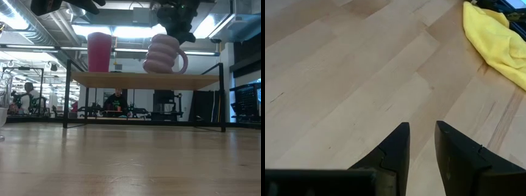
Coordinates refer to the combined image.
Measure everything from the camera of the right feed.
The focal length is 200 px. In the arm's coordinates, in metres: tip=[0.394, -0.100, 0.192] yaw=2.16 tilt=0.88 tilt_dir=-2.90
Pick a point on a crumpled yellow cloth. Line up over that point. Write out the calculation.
Crumpled yellow cloth: pixel (505, 40)
Where the gripper would land: (353, 169)
Offset right in the image ≈ 0.289 m
Offset up in the image ≈ 0.271 m
Image right, in the arm's axes = (cos(yaw), sin(yaw)) = (cos(2.16), sin(2.16)) = (-0.556, 0.831)
Image up, in the arm's axes = (-sin(yaw), cos(yaw)) = (-0.831, -0.556)
Move = offset right * image right + offset up * image up = 0.289 * (-0.556, 0.831) + 0.271 * (-0.831, -0.556) = (-0.386, 0.089) m
Target = tip + move = (0.394, -0.100) + (-0.386, 0.089) = (0.008, -0.011) m
Length of the move = sqrt((-0.386)^2 + 0.089^2) = 0.396 m
Lined up already (within 0.02 m)? 0.396 >= 0.02, so no
